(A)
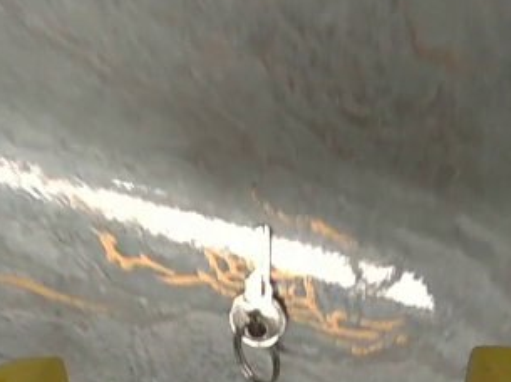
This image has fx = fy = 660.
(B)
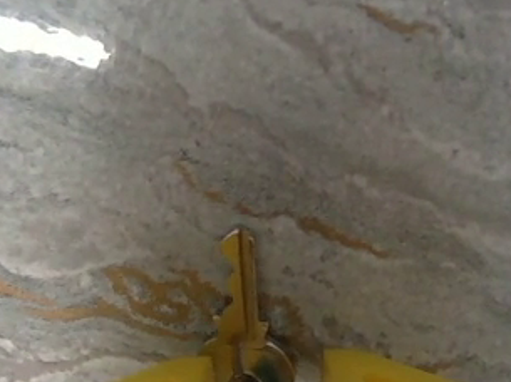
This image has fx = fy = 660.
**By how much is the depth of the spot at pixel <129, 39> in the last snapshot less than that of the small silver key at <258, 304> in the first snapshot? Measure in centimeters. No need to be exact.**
9 centimetres

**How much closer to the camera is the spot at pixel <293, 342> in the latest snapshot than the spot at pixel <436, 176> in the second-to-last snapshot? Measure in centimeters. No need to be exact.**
6 centimetres

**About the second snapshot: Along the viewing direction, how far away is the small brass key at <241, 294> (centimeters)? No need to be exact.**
9 centimetres

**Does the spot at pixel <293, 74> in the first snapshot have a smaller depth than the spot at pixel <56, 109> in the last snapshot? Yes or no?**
no

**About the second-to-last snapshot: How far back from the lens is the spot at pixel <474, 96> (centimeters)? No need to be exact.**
14 centimetres

